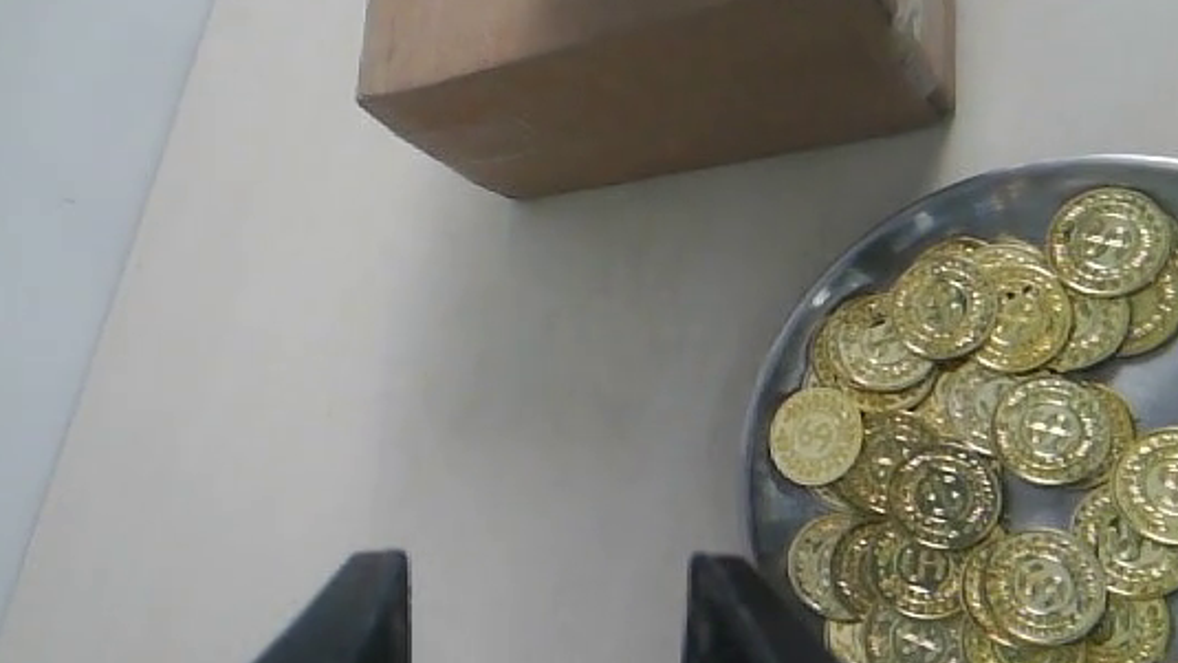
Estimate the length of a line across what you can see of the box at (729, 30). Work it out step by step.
Real size ≈ 21.3 cm
Endpoints: (364, 30), (954, 30)
Size in the image = 954 - 364 = 590 px
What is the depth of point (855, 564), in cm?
35.3
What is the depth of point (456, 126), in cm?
41.5
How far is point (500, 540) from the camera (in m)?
0.452
